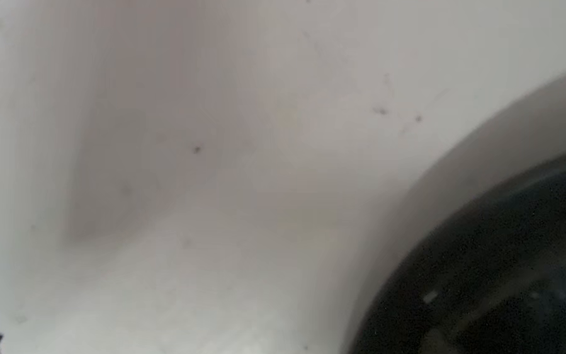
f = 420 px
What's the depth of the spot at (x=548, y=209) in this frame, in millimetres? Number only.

98

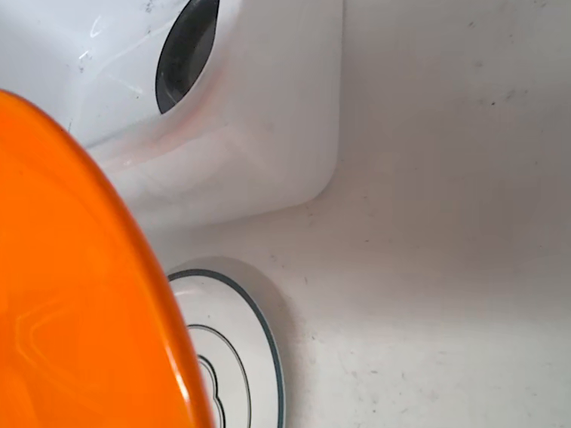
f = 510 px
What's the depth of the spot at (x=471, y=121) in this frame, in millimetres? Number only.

306

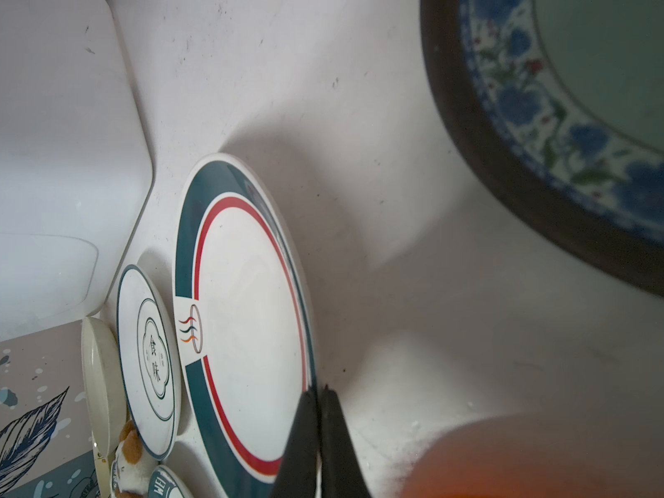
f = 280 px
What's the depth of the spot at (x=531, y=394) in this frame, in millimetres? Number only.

84

